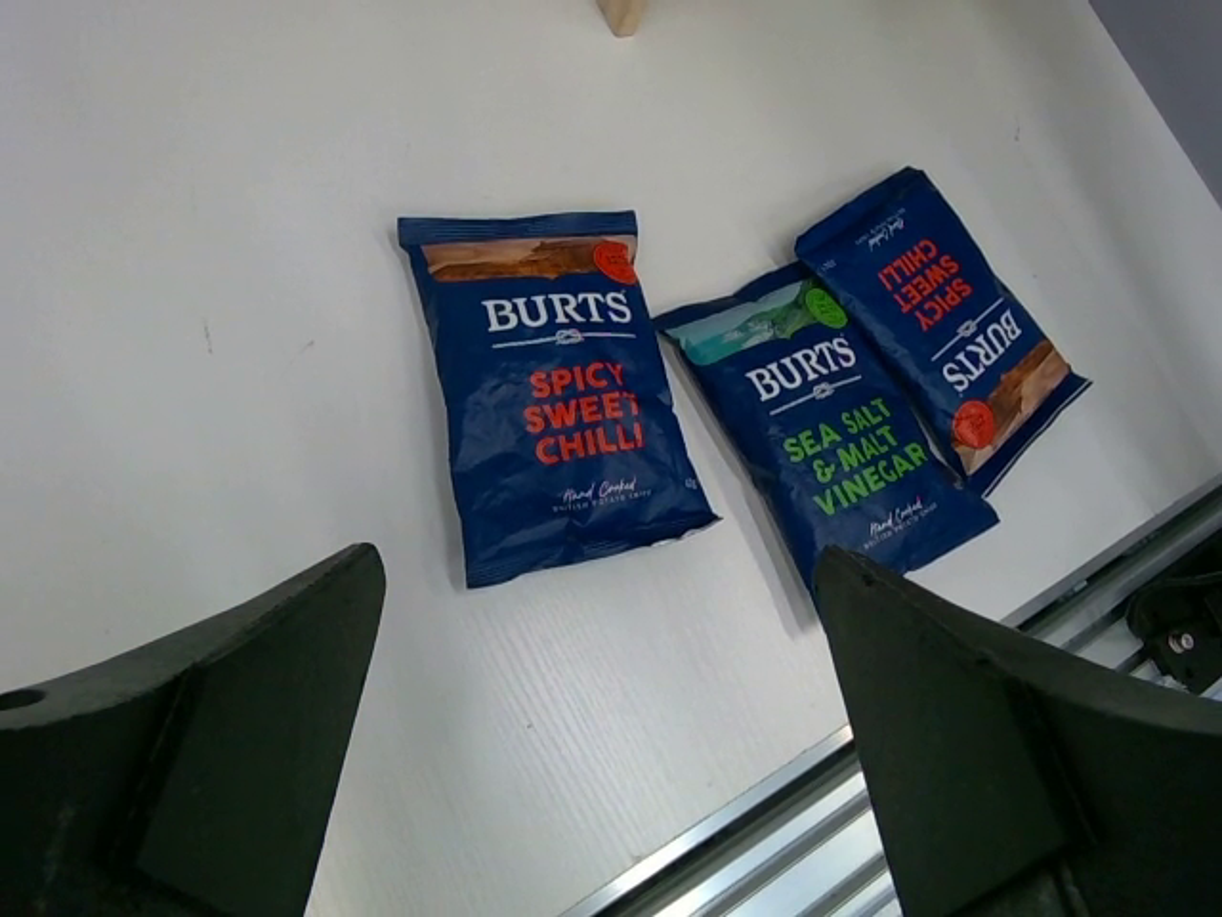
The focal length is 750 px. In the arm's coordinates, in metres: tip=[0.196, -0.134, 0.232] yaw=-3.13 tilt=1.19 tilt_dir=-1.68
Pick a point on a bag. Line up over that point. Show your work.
Bag: pixel (569, 467)
Spot straight below the gripper: (474, 640)
Offset right in the image ~ 0.039 m
Offset up in the image ~ 0.083 m
Image right, in the arm's axes = (cos(yaw), sin(yaw)) = (cos(-3.13), sin(-3.13)) = (-1.000, -0.012)
Image up, in the arm's axes = (-sin(yaw), cos(yaw)) = (0.012, -1.000)
Move = offset right * image right + offset up * image up = 0.039 * (-1.000, -0.012) + 0.083 * (0.012, -1.000) = (-0.038, -0.083) m
Goal = tip + move = (0.196, -0.134) + (-0.038, -0.083) = (0.158, -0.217) m
Length of the move = sqrt((-0.038)**2 + (-0.083)**2) = 0.091 m
Already lined up (within 0.02 m)? 0.091 >= 0.02, so no
